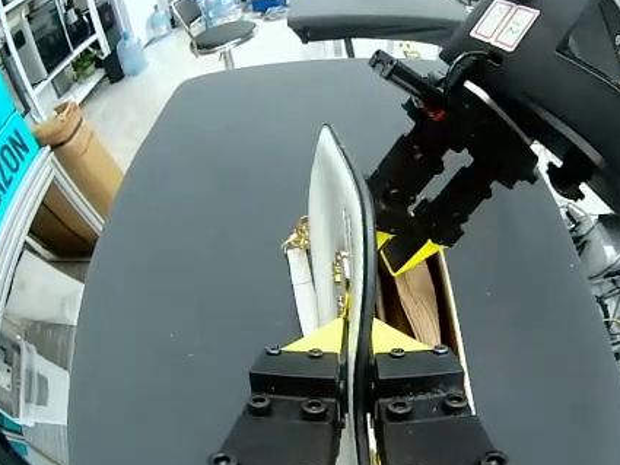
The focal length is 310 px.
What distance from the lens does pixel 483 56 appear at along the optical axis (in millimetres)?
93

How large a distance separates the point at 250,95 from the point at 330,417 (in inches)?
23.55

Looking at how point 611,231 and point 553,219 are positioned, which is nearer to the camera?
point 553,219

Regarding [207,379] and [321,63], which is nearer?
[207,379]

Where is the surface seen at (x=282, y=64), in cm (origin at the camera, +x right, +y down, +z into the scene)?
(-7.4, -37.8, 63.0)

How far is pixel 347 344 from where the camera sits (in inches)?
4.09

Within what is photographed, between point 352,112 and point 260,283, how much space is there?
327mm

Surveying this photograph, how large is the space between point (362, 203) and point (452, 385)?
0.228ft

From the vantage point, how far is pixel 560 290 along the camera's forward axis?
0.913ft

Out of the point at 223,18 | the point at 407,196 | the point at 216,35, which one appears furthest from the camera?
the point at 223,18

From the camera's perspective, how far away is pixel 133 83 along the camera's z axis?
2606mm

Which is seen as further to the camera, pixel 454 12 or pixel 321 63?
pixel 454 12

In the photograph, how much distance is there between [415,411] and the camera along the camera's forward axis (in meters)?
0.067

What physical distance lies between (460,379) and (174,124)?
61.5cm

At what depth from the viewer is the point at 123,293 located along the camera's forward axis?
34.8 centimetres

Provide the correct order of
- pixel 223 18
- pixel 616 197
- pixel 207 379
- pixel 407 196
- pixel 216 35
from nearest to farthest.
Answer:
1. pixel 616 197
2. pixel 407 196
3. pixel 207 379
4. pixel 216 35
5. pixel 223 18

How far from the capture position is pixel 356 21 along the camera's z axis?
0.840 m

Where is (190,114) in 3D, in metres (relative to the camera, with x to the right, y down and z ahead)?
(-0.246, -0.228, 0.553)

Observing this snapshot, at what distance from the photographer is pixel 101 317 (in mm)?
331

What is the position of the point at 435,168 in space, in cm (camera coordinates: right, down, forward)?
(6.1, -3.1, 13.9)

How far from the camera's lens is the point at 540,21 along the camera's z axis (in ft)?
0.232

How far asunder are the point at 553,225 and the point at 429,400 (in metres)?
0.399

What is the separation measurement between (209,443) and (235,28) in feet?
5.712
